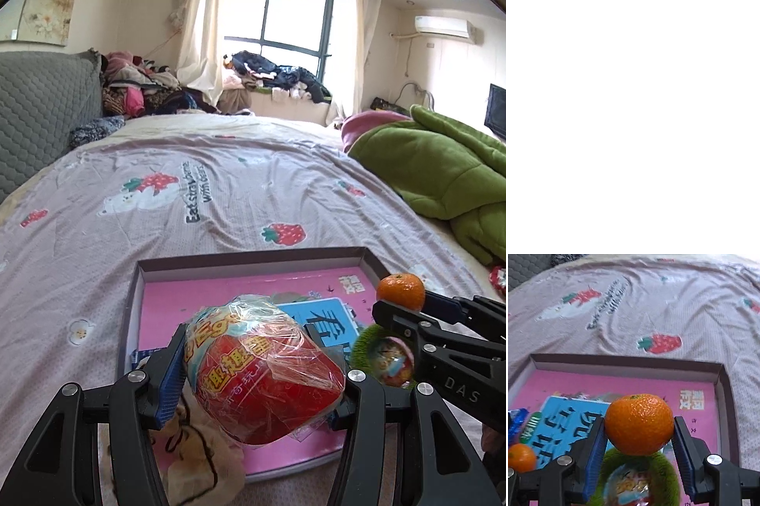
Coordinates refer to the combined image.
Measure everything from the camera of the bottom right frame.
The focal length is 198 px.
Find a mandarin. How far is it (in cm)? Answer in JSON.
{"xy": [639, 424], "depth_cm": 9.9}
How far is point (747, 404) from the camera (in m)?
0.220
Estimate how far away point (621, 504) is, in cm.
11.2
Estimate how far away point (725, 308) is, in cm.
39.0
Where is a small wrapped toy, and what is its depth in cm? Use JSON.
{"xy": [631, 497], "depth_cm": 11.5}
